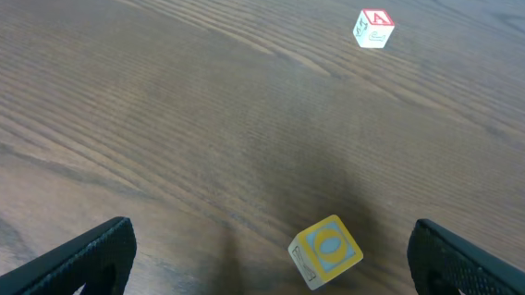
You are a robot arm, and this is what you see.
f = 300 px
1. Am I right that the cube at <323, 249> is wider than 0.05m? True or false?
False.
